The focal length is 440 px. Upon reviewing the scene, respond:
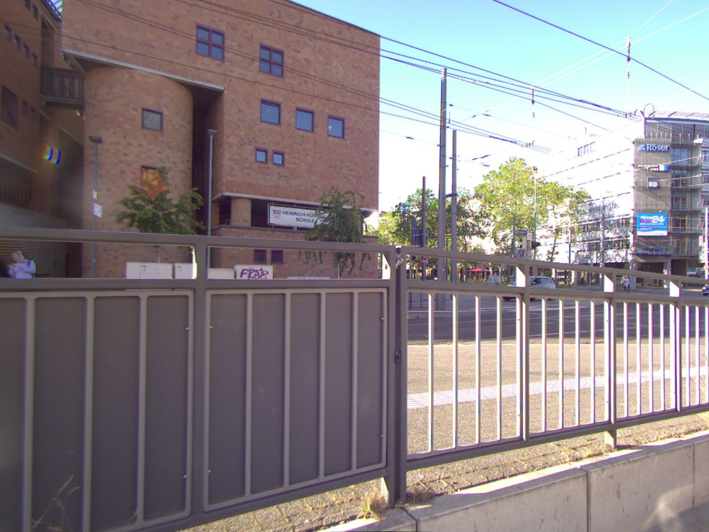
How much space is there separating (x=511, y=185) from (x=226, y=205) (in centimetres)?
4492

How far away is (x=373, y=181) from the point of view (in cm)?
3510

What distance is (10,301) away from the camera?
37.2 feet

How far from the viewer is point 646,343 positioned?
287 inches

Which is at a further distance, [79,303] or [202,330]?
[79,303]

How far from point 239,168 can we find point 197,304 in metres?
18.1

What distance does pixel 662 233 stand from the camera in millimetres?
62589

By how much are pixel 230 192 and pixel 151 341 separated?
21934 millimetres

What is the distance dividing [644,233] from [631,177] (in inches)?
338

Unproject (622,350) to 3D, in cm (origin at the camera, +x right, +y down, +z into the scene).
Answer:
(380, 115, 593)

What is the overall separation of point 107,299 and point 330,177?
22280mm

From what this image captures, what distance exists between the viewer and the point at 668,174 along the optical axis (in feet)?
210

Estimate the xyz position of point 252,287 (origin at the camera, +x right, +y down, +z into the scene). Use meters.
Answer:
(-3.22, 0.65, 14.16)

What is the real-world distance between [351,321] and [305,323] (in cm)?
129

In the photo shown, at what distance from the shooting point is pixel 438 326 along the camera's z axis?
1115 centimetres

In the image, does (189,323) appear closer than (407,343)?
No

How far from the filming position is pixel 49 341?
347 inches

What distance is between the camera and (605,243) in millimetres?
68722

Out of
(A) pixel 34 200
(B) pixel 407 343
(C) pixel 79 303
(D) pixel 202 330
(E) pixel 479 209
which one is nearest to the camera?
(B) pixel 407 343

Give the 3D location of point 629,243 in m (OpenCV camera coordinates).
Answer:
(42.11, -3.33, 64.07)

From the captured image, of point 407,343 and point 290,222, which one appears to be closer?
point 407,343

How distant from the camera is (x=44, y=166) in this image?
1415 inches

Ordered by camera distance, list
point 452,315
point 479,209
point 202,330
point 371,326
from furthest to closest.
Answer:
point 479,209, point 452,315, point 371,326, point 202,330
